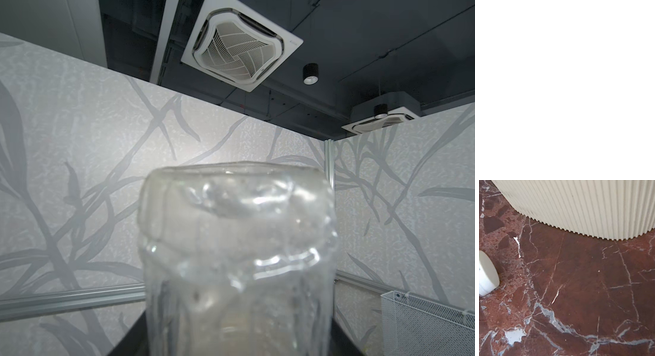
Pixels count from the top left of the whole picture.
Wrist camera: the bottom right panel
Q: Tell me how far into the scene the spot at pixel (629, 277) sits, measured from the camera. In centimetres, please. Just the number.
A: 22.6
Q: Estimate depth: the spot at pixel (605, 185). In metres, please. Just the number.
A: 0.165
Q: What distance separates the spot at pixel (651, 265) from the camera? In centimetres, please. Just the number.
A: 22.6
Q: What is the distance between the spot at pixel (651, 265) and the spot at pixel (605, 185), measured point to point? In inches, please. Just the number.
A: 3.7
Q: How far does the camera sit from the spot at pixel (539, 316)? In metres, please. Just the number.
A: 0.230
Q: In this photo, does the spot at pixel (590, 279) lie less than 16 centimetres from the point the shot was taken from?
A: No
